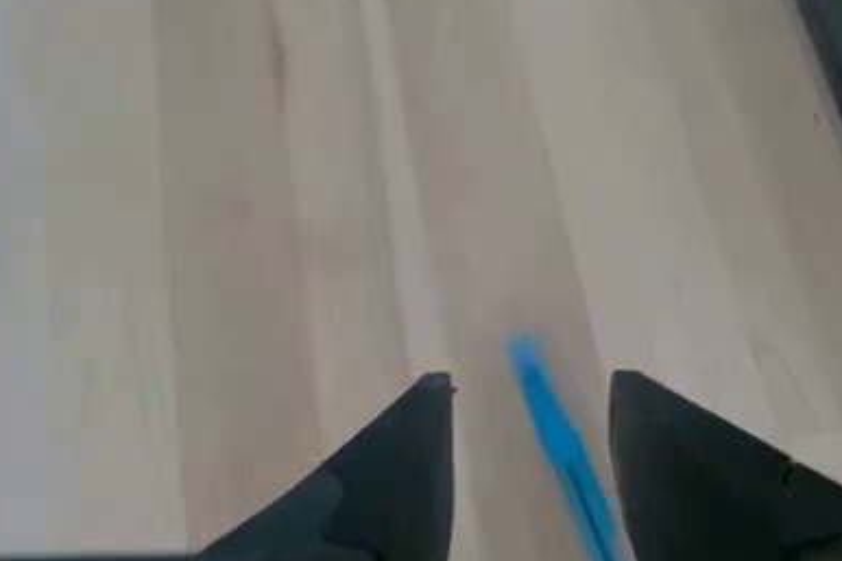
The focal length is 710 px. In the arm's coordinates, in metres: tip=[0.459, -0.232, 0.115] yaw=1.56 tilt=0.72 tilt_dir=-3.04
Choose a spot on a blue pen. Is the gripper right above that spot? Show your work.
Blue pen: pixel (559, 437)
Spot straight below the gripper: (535, 487)
Offset right in the picture ≈ 0.008 m
Offset up in the picture ≈ 0.016 m
Picture right, in the arm's axes = (cos(yaw), sin(yaw)) = (cos(1.56), sin(1.56)) = (0.011, 1.000)
Picture up, in the arm's axes = (-sin(yaw), cos(yaw)) = (-1.000, 0.011)
Move = offset right × picture right + offset up × picture up = 0.008 × (0.011, 1.000) + 0.016 × (-1.000, 0.011) = (-0.016, 0.008) m
Goal = tip + move = (0.459, -0.232) + (-0.016, 0.008) = (0.443, -0.224) m
Distance to move = √((-0.016)² + 0.008²) = 0.018 m
Lined up (within 0.02 m)? 0.018 < 0.02, so yes
